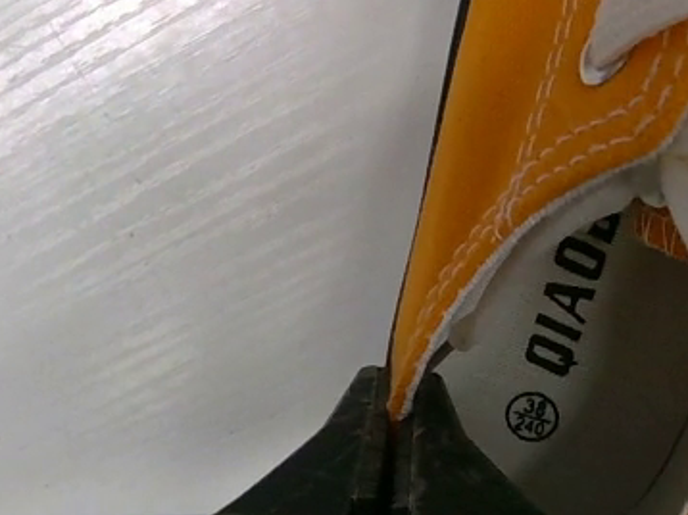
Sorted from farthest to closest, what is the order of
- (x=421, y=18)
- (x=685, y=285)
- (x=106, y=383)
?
1. (x=106, y=383)
2. (x=421, y=18)
3. (x=685, y=285)

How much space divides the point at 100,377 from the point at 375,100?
0.090 metres

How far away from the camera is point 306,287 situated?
17.0 centimetres

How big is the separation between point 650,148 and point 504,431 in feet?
0.212

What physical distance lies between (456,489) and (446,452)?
0.012 m

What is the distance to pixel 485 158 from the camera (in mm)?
105

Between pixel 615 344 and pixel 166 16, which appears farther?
pixel 166 16

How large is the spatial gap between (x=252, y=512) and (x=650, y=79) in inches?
2.57

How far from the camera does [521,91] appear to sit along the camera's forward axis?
100mm

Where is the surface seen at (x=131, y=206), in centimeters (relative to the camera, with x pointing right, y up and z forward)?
(-4.4, 1.0, 16.5)

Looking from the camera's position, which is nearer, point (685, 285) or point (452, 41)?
point (685, 285)

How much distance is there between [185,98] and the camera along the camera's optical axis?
15.7 centimetres

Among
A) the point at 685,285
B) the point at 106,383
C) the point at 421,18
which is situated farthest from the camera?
the point at 106,383

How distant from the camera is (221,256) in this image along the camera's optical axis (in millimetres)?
169

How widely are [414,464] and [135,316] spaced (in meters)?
0.100

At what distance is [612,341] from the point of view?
121 millimetres

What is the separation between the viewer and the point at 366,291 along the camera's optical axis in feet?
0.559

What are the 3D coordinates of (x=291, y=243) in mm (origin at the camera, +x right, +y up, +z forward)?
(-11, 3, 167)

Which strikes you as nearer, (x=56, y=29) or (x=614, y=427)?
(x=614, y=427)

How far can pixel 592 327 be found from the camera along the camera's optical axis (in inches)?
4.80

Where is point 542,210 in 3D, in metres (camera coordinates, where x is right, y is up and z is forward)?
(0.026, 0.006, 0.095)

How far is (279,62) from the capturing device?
153 mm
